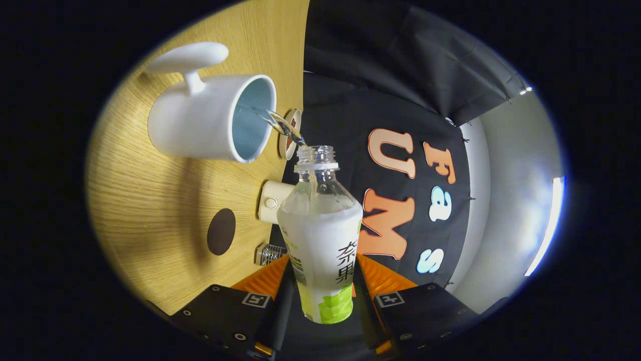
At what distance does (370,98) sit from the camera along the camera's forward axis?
832 millimetres

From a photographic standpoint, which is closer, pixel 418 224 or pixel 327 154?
pixel 327 154

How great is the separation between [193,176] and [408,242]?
853 mm

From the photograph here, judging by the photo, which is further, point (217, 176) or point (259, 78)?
point (217, 176)

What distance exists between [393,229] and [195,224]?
29.10 inches

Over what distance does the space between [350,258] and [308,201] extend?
5.5 centimetres

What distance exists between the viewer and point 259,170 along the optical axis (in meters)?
0.36

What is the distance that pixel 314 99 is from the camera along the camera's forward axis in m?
0.79

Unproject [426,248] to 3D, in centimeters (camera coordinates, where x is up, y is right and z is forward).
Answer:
(-38.4, 55.5, 70.9)

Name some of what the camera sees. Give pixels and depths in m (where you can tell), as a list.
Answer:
- white-and-green label [323, 245]: 0.091 m
- broad handle [193, 58]
- light wooden table [150, 200]
- dark round disc [221, 231]: 0.219 m

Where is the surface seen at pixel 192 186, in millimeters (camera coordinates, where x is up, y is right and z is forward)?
(0, -147, 140)

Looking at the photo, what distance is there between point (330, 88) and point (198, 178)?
36.84 inches

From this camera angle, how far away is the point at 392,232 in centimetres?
68.5

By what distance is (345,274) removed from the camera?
10.6 centimetres

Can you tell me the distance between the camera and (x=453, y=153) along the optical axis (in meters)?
0.89

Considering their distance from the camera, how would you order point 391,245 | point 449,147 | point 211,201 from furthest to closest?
point 449,147
point 391,245
point 211,201

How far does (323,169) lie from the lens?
99mm

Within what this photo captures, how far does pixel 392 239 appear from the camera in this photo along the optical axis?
26.71 inches
